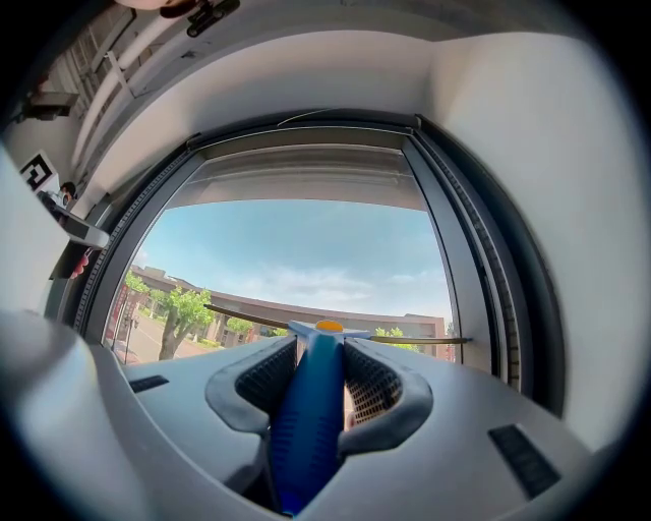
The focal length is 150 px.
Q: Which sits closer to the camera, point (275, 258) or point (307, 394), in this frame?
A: Point (307, 394)
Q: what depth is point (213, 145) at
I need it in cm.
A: Roughly 37.6 cm
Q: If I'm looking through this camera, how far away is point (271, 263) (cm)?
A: Roughly 34.7 cm
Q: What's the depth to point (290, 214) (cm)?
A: Roughly 39.9 cm
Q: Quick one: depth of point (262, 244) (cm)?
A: Roughly 37.2 cm
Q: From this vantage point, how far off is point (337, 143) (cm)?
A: Roughly 41.4 cm
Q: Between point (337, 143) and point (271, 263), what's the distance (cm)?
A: Roughly 41.7 cm
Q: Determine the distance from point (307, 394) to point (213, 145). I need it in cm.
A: Roughly 66.2 cm
